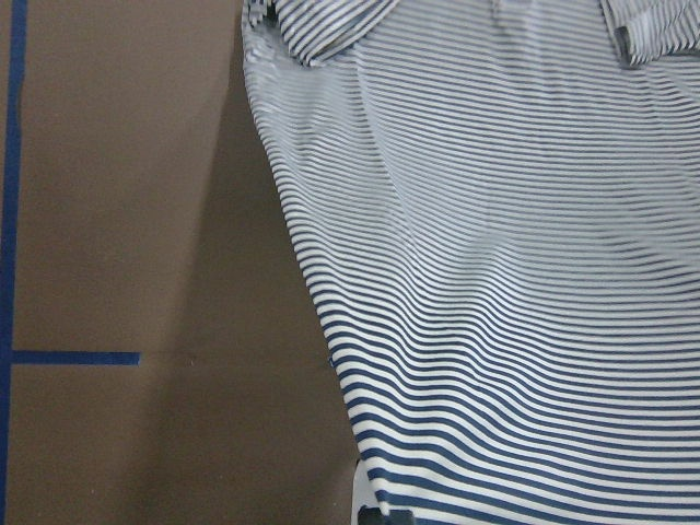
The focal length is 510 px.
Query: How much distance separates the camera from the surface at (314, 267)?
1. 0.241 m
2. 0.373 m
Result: 1. 0.241 m
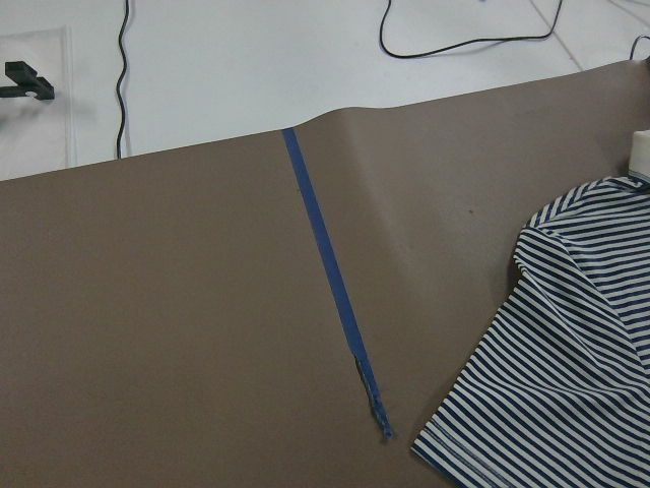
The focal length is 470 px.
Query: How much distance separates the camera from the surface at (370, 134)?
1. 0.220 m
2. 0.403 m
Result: 2. 0.403 m
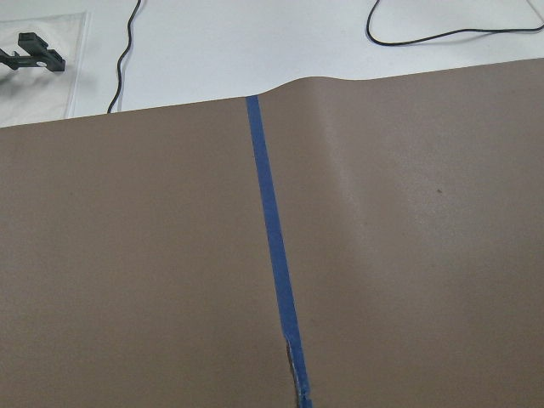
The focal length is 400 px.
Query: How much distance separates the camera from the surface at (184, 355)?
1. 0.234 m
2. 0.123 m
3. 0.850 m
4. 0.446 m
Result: 1. 0.234 m
